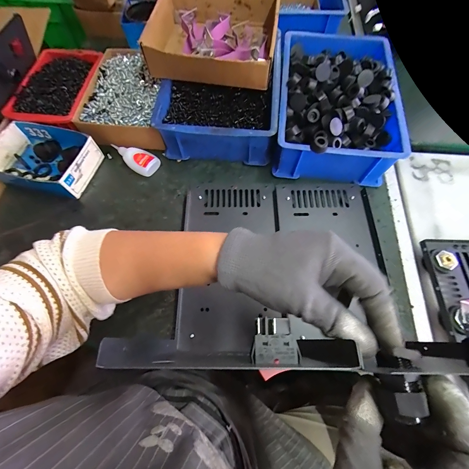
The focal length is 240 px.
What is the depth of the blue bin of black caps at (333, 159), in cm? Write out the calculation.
Opposite edges: (341, 35), (341, 182)
Physical size ≈ 27.4 cm
Apparent size = 182 - 35 = 147 px
Distance from the camera = focal length · physical size / apparent size = 240 · 27.4 / 147 = 44.7 cm
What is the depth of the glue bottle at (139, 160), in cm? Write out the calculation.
Opposite edges: (110, 145), (158, 169)
Physical size ≈ 10.0 cm
Apparent size = √((158 - 110)² + (169 - 145)²) = 54 px
Distance from the camera = focal length · physical size / apparent size = 240 · 10.0 / 54 = 44.4 cm
